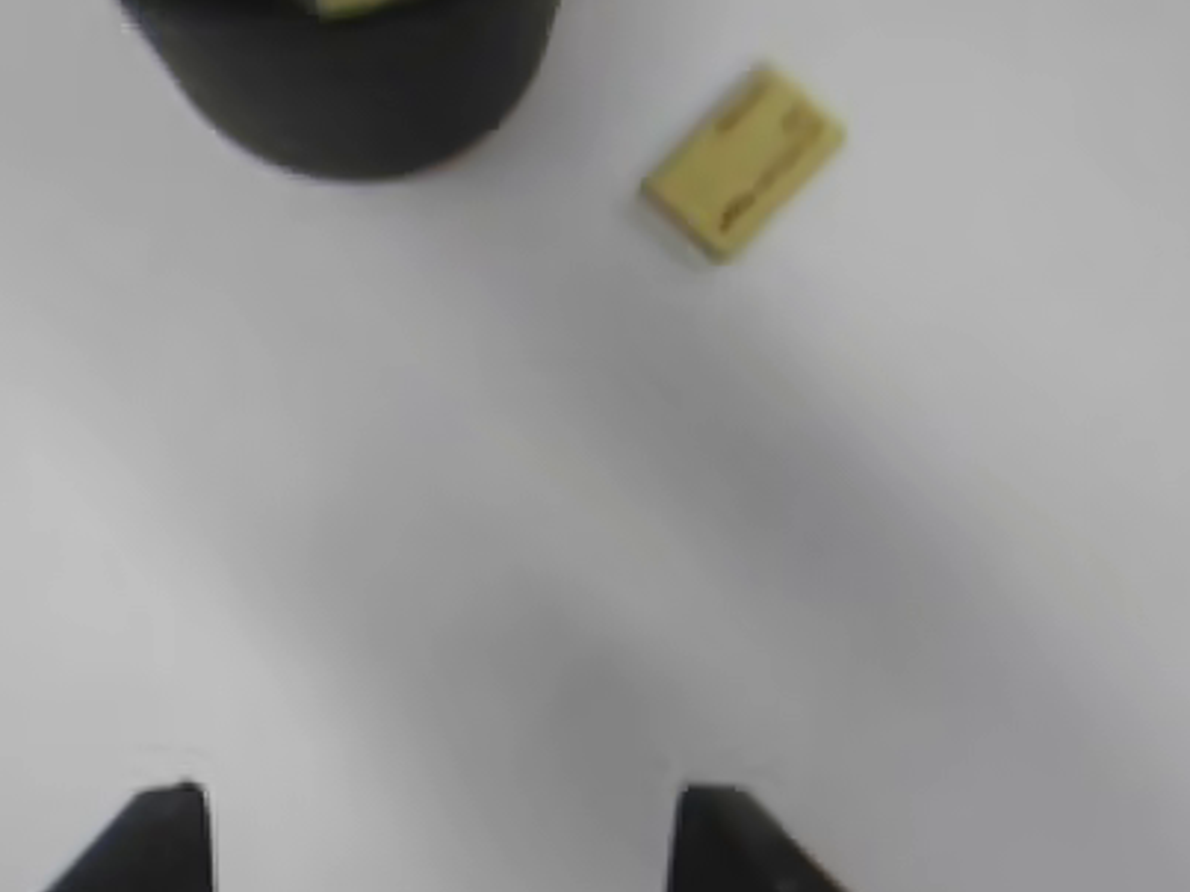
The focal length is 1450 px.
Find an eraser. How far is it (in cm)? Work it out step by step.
Location: (748, 158)
Edge pixels: (680, 229), (807, 97)
Size in the image = √((807 - 680)² + (229 - 97)²) = 183 px
Actual size ≈ 3.3 cm
Distance = focal length × actual size / size in the image = 1450 × 3.3 / 183 = 26.1 cm
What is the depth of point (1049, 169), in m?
0.27
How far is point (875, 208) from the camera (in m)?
0.28
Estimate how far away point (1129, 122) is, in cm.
27.3
